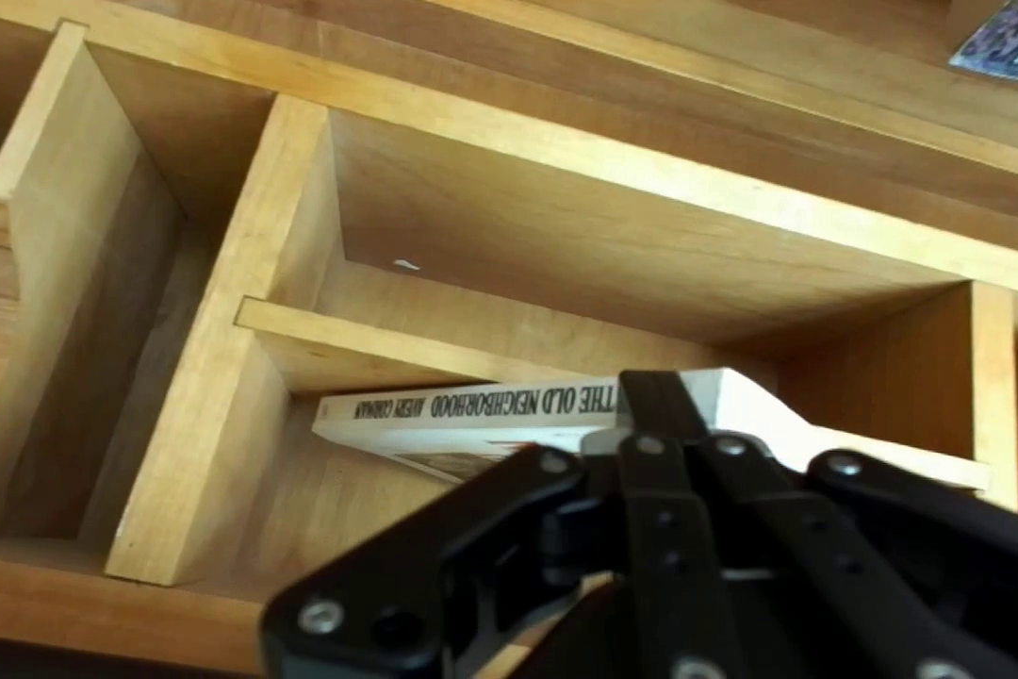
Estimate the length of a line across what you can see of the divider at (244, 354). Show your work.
Real size: about 15.4 cm
Edges: (161, 583), (328, 125)
Apparent size = sqrt((328 - 161)^2 + (583 - 125)^2) = 487 px
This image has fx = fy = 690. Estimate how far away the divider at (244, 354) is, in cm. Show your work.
Distance = focal length * real size / apparent size = 690 * 15.4 / 487 = 21.8 cm
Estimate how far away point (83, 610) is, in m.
0.182
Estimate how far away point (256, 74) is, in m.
0.234
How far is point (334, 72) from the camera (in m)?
0.240
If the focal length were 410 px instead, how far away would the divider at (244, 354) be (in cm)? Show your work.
Distance = focal length * real size / apparent size = 410 * 15.4 / 487 = 13.0 cm
